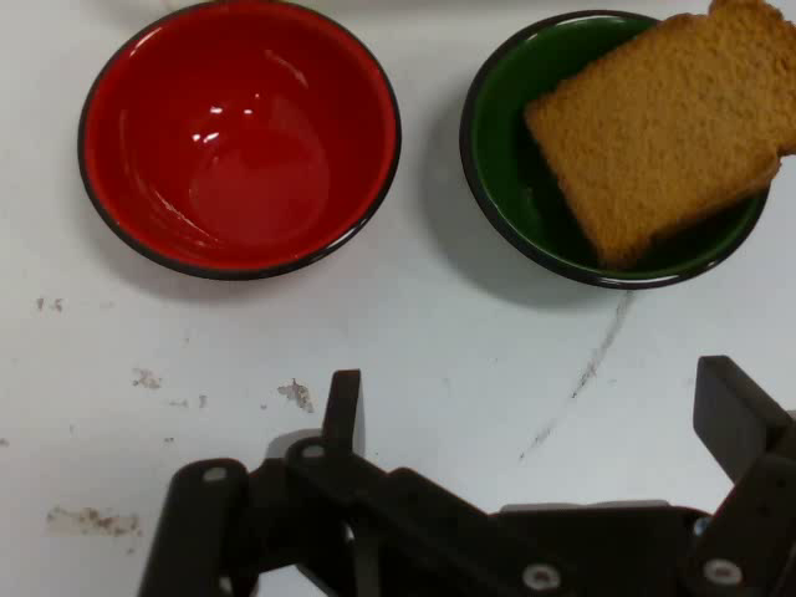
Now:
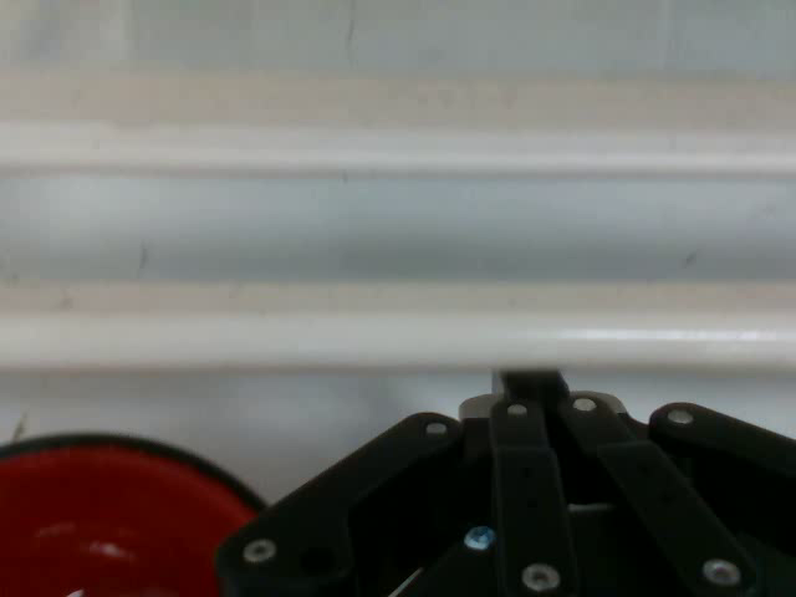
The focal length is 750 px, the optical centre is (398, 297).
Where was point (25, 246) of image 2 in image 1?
out of view
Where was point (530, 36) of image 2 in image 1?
out of view
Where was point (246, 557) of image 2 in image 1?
on the gripper
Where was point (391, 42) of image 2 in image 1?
out of view
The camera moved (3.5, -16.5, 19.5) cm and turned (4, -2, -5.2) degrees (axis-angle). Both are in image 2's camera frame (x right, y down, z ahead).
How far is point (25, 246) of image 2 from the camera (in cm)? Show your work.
In image 1: out of view, so can't triangulate
Depth ≈ 28.0 cm
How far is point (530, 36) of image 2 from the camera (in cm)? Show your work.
In image 1: out of view, so can't triangulate
Depth ≈ 31.6 cm
